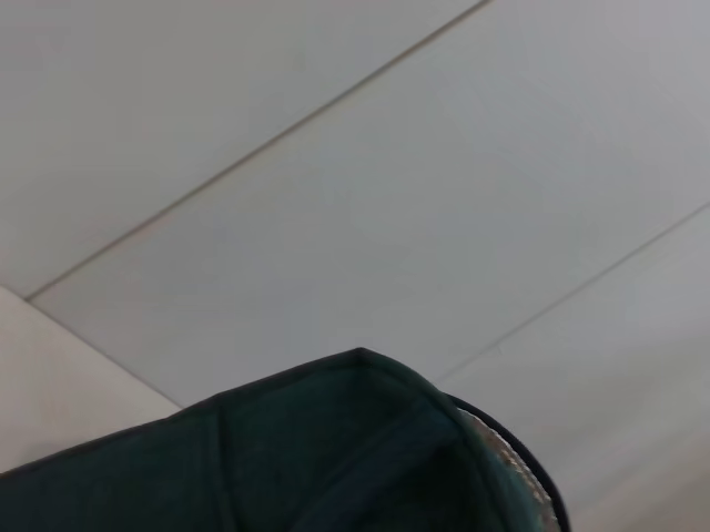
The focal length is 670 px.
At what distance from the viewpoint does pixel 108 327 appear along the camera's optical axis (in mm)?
451

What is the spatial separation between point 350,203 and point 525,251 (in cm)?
21.2

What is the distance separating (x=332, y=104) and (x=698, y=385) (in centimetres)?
93.2

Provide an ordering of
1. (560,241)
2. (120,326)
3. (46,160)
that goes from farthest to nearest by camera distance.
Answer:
(560,241) > (120,326) > (46,160)

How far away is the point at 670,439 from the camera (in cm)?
123.0

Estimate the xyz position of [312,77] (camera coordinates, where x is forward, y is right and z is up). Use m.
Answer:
(0.391, -0.020, 0.111)

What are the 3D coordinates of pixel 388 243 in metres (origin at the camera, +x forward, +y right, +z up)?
(0.519, 0.032, 0.020)

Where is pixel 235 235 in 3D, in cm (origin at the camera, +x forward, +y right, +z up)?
(44.6, -7.4, 2.2)

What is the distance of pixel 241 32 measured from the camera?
35.6 centimetres

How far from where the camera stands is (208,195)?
41.5 centimetres

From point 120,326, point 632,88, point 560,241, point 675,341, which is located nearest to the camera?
point 120,326

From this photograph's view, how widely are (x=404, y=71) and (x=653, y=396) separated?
0.81m

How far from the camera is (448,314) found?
623 mm

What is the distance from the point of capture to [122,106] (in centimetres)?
35.4

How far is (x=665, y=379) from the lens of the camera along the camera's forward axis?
3.288ft

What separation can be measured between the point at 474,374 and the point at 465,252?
0.20 m

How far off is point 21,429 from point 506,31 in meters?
0.36

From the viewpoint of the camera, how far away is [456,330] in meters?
0.65

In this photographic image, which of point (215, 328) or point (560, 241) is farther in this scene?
point (560, 241)

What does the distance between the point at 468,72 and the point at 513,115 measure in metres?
0.06

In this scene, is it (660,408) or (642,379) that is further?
(660,408)

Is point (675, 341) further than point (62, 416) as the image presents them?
Yes

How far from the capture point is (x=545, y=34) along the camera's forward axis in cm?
45.0
